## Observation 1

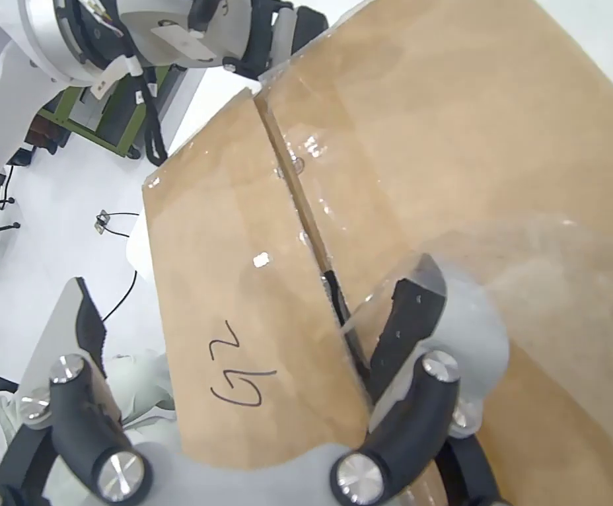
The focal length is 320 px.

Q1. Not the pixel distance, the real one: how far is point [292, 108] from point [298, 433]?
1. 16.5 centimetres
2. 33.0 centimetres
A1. 1

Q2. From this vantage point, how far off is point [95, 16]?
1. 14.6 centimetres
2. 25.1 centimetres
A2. 1

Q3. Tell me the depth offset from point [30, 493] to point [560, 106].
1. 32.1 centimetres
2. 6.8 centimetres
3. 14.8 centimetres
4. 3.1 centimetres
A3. 2

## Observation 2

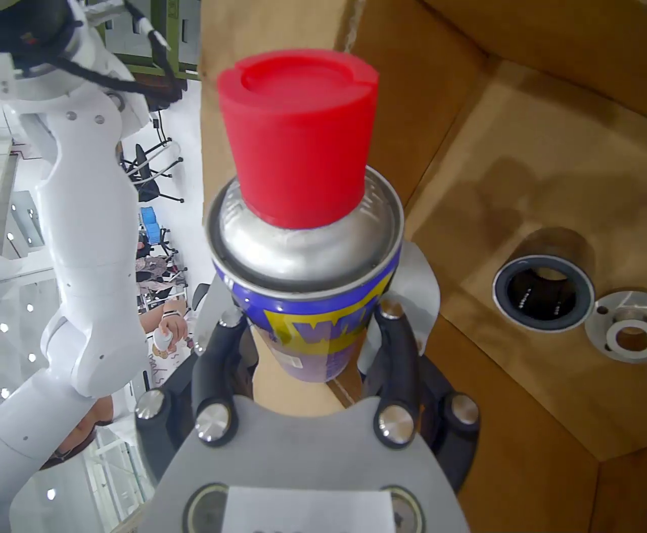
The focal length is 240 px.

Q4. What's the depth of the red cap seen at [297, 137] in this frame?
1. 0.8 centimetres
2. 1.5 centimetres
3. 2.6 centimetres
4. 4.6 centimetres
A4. 4

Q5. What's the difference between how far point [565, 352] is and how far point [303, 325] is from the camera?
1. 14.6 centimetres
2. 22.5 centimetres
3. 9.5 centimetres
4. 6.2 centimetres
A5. 3

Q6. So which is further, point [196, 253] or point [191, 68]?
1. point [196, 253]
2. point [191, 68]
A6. 1

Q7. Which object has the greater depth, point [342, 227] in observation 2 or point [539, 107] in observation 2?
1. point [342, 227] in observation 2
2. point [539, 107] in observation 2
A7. 2

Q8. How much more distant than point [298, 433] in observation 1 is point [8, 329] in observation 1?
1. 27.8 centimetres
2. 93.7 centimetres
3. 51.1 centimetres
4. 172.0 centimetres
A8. 4

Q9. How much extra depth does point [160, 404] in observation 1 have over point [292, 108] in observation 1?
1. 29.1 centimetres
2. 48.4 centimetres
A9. 2

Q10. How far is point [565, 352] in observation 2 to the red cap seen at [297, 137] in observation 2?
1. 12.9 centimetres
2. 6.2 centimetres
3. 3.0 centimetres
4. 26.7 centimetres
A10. 4

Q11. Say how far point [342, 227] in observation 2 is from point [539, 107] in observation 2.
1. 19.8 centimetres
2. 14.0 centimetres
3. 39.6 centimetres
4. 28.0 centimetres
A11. 1

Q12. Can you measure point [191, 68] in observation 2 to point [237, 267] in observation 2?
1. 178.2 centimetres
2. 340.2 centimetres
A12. 1

